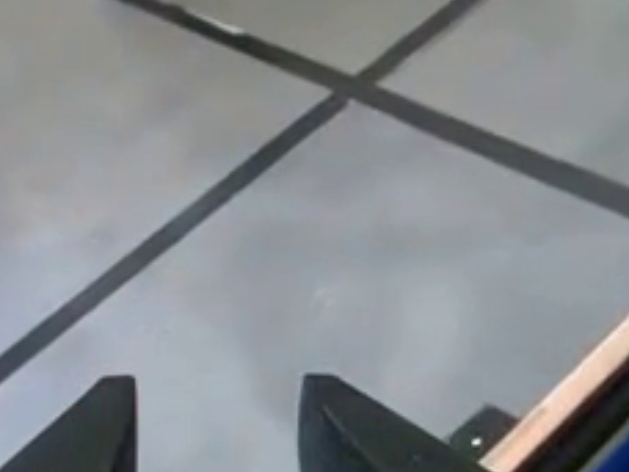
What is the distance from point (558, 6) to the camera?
2.390 meters

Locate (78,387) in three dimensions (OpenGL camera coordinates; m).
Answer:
(-0.500, -0.322, -1.833)

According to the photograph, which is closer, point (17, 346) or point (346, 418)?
point (346, 418)

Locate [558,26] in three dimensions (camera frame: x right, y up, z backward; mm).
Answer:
(576, 509, -2333)

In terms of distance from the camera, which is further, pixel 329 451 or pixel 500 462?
pixel 500 462

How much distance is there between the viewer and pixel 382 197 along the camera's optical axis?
2.035m

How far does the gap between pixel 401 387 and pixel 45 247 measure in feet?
3.320

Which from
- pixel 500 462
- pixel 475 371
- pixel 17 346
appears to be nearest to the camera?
pixel 500 462

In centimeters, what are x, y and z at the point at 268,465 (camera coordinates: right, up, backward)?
(-8.6, -41.1, -160.5)

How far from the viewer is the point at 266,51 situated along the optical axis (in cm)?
257.5

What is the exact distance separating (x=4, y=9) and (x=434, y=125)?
1842 mm

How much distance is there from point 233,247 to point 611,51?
3.233 feet

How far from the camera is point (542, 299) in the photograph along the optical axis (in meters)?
1.749

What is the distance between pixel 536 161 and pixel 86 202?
1.086m

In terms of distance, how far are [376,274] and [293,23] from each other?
1.057m

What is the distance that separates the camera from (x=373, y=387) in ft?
5.513

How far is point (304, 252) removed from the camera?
1.966m

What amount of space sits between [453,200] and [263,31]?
3.129ft

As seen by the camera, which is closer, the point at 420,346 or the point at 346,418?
the point at 346,418

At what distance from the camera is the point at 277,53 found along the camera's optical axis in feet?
8.373

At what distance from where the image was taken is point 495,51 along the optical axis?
91.33 inches

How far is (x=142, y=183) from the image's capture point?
2.281 metres

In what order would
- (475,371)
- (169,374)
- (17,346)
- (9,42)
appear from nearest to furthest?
(475,371)
(169,374)
(17,346)
(9,42)
